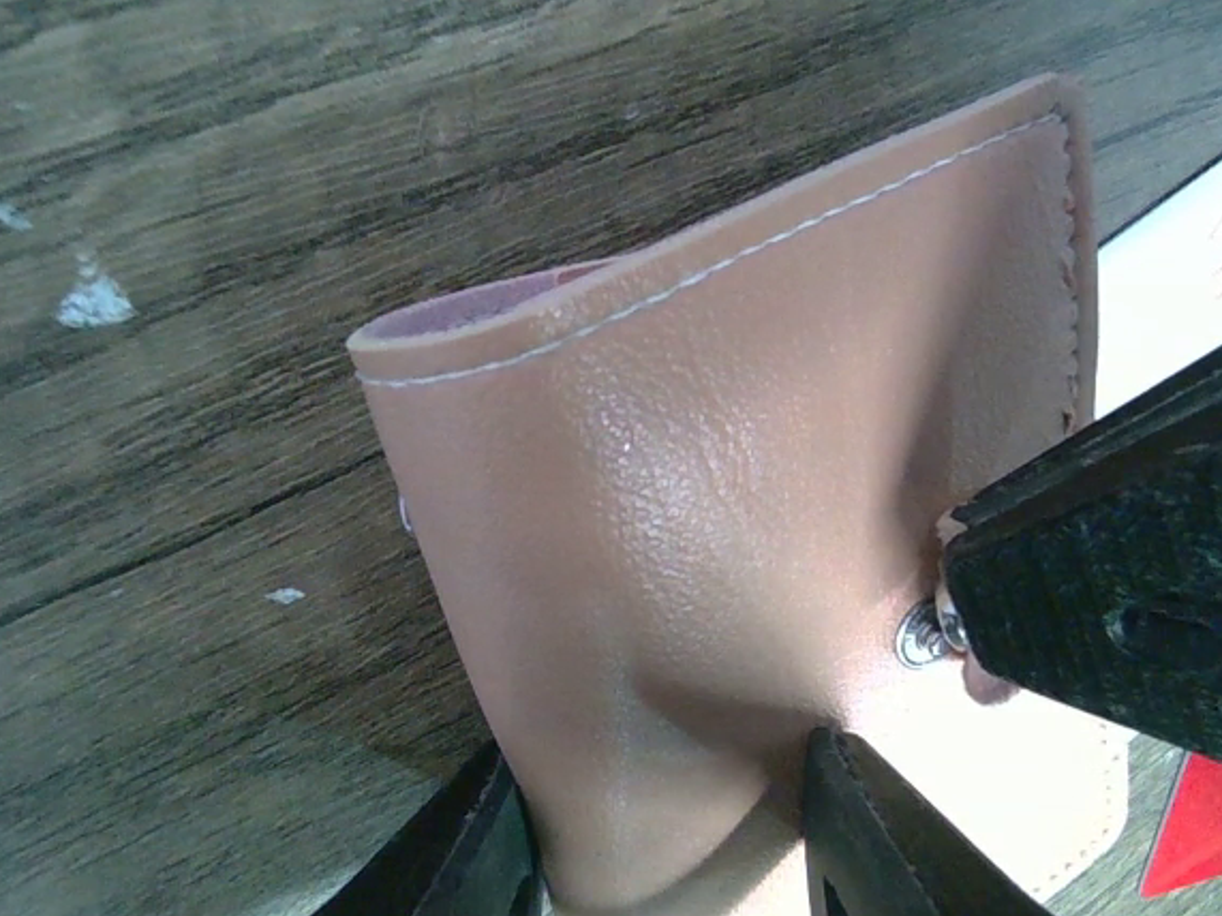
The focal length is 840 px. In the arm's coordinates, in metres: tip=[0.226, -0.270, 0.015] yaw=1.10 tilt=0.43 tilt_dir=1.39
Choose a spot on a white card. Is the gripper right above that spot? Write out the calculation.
White card: at (1190, 279)
Going straight down, the gripper lands at: (675, 786)
Gap right in the image ≈ 0.083 m
Gap up in the image ≈ 0.052 m
Image right, in the arm's axes = (cos(yaw), sin(yaw)) = (cos(1.10), sin(1.10)) = (0.454, 0.891)
Image up, in the arm's axes = (-sin(yaw), cos(yaw)) = (-0.891, 0.454)
Move = gap right × image right + gap up × image up = 0.083 × (0.454, 0.891) + 0.052 × (-0.891, 0.454) = (-0.009, 0.098) m
Target = tip + move = (0.226, -0.270) + (-0.009, 0.098) = (0.217, -0.172) m
Length of the move = √((-0.009)² + 0.098²) = 0.098 m
Lined up (within 0.02 m)? 0.098 ≥ 0.02, so no
